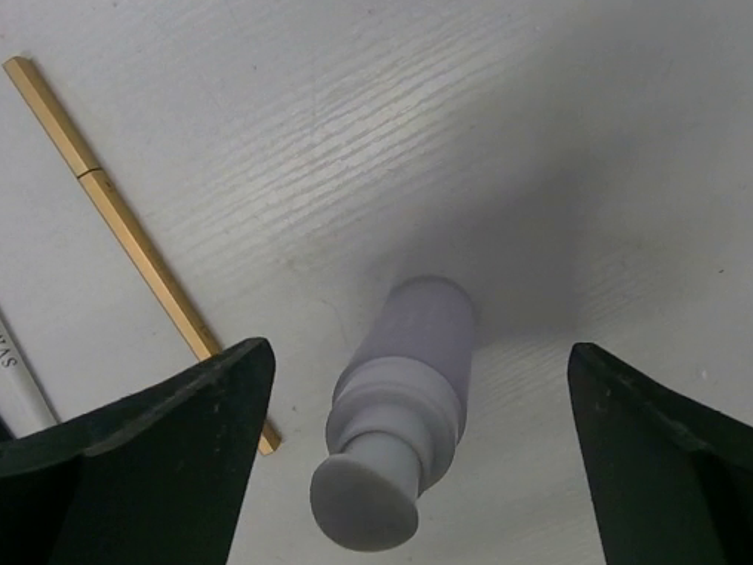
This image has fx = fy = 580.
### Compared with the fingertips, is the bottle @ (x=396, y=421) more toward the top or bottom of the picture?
bottom

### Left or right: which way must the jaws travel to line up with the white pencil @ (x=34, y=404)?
left

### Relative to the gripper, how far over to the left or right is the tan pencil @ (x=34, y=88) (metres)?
left 0.122 metres

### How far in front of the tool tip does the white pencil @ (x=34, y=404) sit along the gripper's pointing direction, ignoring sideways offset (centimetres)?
1.8 centimetres

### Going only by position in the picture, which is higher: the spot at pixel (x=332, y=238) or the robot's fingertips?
the spot at pixel (x=332, y=238)

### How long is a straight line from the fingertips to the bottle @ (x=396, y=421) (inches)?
1.7 inches

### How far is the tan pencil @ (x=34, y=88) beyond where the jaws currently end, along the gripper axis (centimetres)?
7.9 centimetres

